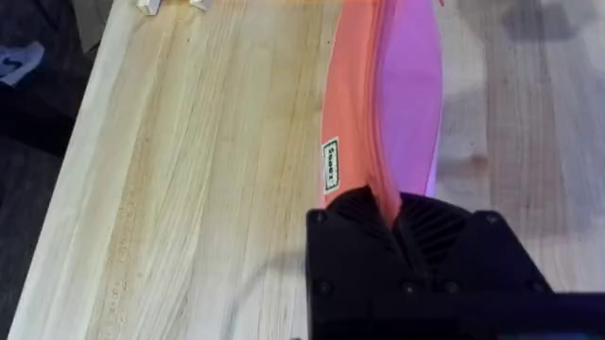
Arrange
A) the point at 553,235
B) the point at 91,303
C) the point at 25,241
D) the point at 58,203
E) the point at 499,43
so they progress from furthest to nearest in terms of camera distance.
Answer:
the point at 25,241
the point at 58,203
the point at 91,303
the point at 499,43
the point at 553,235

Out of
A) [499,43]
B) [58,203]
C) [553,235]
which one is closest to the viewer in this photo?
[553,235]

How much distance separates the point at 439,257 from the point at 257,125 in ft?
0.76

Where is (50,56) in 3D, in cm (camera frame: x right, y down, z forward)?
(-126.3, -59.6, 174.4)

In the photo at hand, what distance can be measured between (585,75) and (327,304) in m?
0.28

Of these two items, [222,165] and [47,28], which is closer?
[222,165]

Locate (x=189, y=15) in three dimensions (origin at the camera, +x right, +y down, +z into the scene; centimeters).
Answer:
(-12.3, -17.6, 38.4)

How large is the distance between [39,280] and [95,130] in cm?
15.6

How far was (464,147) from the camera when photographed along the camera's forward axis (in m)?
0.26

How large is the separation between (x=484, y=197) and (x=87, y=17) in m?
1.97

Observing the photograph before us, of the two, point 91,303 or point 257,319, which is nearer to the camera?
point 257,319

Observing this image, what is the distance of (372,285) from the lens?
10.3cm

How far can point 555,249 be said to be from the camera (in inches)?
8.91

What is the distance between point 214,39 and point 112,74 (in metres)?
0.13

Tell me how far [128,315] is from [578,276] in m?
0.34

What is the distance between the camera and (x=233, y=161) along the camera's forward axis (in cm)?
31.1

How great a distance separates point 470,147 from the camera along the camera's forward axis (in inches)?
10.26

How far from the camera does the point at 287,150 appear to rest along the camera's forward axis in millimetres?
300

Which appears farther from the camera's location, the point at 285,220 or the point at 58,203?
the point at 58,203

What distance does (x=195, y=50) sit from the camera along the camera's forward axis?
0.37 metres

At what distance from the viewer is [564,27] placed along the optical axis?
10.61 inches

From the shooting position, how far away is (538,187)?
0.24 meters

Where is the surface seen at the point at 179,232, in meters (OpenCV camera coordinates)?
(-0.106, 0.052, 0.303)
